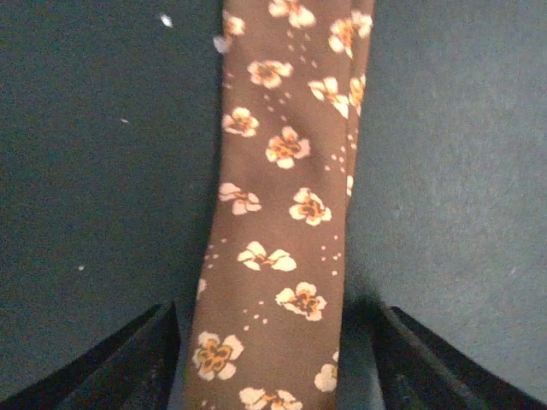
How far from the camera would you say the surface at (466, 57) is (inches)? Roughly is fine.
4 in
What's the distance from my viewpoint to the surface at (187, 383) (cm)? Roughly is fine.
7 cm
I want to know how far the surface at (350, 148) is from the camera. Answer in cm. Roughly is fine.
9 cm
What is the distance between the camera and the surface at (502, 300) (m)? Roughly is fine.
0.10 m
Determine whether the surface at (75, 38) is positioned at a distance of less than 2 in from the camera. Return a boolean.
False
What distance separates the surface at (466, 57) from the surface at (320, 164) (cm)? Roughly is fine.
5 cm
